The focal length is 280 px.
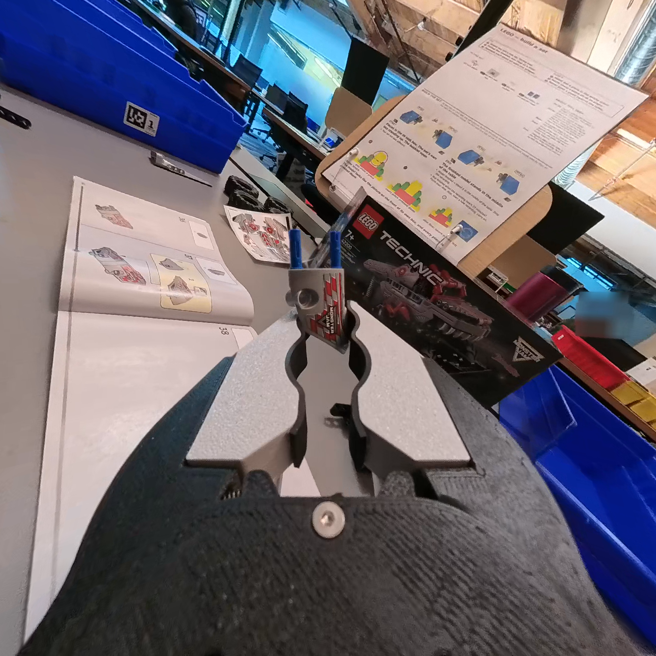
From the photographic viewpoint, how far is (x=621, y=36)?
7.949ft

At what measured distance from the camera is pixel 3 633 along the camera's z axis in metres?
0.085

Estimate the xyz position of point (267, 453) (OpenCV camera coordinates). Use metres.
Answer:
(-0.015, 0.030, 0.066)

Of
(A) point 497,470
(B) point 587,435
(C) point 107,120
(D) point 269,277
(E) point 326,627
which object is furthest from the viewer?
(B) point 587,435

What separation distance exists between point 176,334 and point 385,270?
0.231m

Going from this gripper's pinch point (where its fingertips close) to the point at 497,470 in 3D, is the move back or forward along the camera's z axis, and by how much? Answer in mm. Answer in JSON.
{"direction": "back", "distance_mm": 91}

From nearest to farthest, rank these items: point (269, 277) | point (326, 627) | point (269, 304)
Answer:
point (326, 627)
point (269, 304)
point (269, 277)

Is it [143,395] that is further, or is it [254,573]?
[143,395]

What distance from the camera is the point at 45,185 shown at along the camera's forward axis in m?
0.236

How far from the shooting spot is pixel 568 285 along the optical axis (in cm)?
44.1

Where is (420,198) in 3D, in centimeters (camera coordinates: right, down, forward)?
(15.1, -21.1, 44.8)

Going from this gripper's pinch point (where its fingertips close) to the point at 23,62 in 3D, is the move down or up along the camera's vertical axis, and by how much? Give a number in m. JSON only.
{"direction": "up", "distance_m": 0.283}

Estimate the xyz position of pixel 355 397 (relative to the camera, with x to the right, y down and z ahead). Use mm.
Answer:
(8, 20, 79)

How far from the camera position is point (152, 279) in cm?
20.2

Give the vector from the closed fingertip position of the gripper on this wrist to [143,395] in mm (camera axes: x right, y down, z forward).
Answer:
(-106, 53, 5)

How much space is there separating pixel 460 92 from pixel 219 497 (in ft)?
2.146

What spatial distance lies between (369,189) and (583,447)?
0.569 metres

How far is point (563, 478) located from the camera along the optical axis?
406 millimetres

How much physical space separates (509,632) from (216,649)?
1.59 inches

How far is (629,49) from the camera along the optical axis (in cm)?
224.7

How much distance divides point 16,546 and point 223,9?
20.614ft

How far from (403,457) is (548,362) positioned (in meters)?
0.277

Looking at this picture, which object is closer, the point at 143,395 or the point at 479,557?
the point at 479,557

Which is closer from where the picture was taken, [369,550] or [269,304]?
[369,550]

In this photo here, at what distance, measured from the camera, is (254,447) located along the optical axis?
0.065 meters

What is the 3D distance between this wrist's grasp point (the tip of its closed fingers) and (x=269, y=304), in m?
0.163

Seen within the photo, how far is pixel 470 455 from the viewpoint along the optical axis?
0.211 feet
